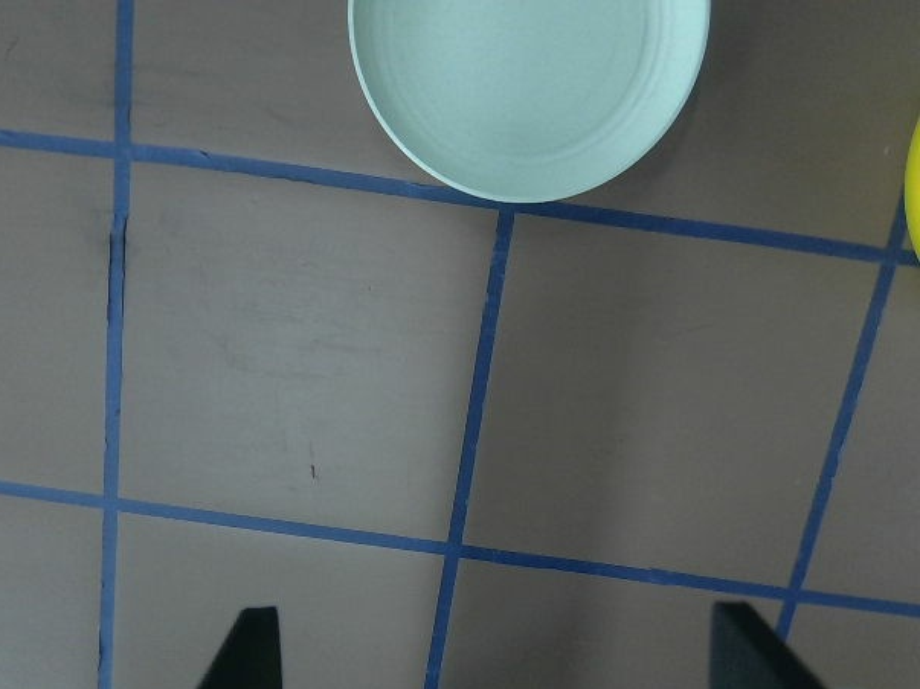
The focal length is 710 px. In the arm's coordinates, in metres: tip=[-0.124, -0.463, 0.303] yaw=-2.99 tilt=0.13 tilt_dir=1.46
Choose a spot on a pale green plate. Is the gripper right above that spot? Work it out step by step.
Pale green plate: at (521, 99)
Going straight down, the gripper lands at: (470, 349)
Offset right in the image ≈ 0.030 m
Offset up in the image ≈ 0.153 m
Image right, in the arm's axes = (cos(yaw), sin(yaw)) = (cos(-2.99), sin(-2.99)) = (-0.989, -0.151)
Image up, in the arm's axes = (-sin(yaw), cos(yaw)) = (0.151, -0.989)
Move = offset right × image right + offset up × image up = 0.030 × (-0.989, -0.151) + 0.153 × (0.151, -0.989) = (-0.007, -0.156) m
New position = tip + move = (-0.124, -0.463) + (-0.007, -0.156) = (-0.131, -0.619) m
Length of the move = √((-0.007)² + (-0.156)²) = 0.156 m
Lined up (within 0.02 m)? 0.156 ≥ 0.02, so no
